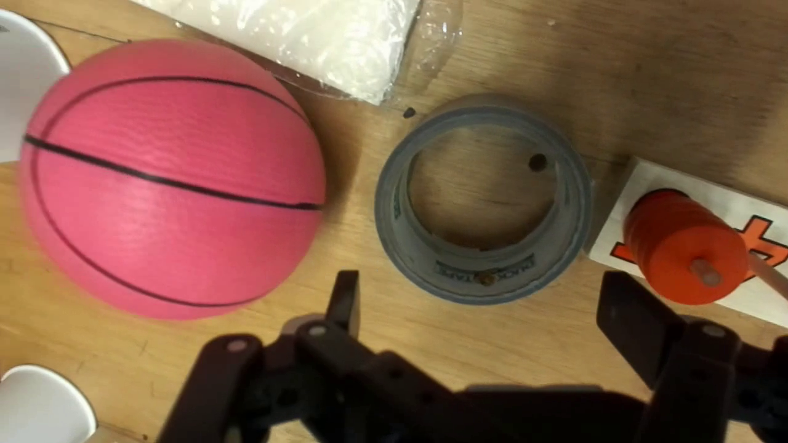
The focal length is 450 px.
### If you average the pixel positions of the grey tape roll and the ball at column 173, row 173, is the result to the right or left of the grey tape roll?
left

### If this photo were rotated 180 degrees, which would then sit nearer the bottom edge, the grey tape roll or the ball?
the ball

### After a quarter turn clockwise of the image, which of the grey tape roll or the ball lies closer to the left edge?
the grey tape roll

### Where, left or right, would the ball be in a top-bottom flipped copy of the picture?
left

